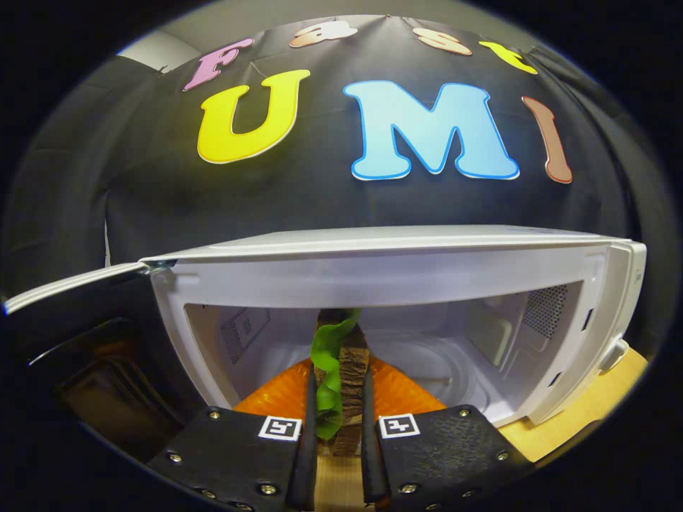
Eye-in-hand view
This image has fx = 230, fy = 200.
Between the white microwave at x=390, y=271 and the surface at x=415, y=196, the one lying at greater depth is the surface at x=415, y=196.
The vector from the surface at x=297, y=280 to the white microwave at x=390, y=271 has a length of 41 mm.
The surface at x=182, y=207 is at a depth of 462 mm.
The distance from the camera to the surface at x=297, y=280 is 101 mm.
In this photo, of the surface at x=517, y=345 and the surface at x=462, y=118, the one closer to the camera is the surface at x=517, y=345.
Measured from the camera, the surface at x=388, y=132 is 386 mm away.
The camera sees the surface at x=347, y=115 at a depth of 394 mm.
